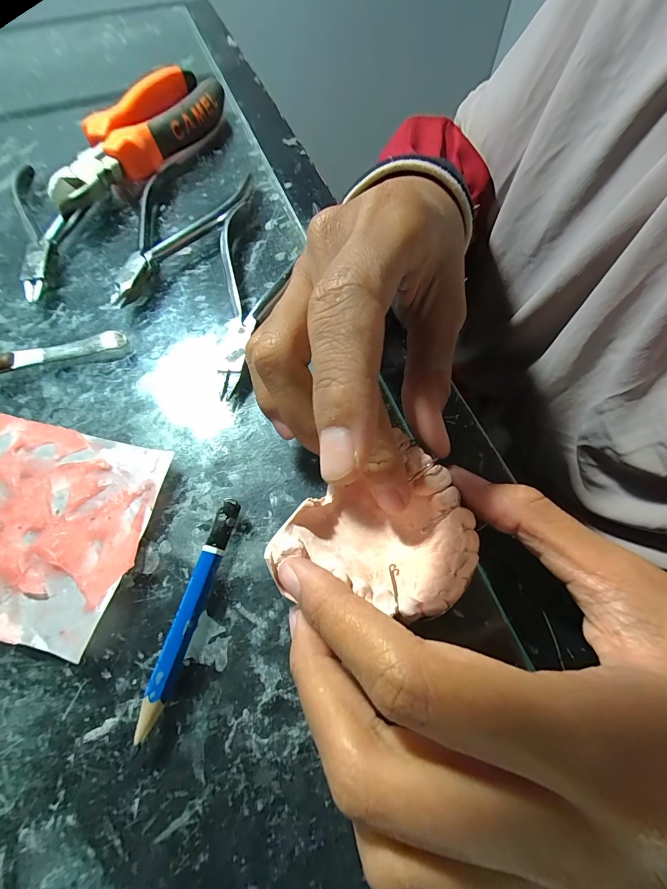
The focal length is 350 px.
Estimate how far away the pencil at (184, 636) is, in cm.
11.9
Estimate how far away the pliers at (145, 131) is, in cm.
22.9
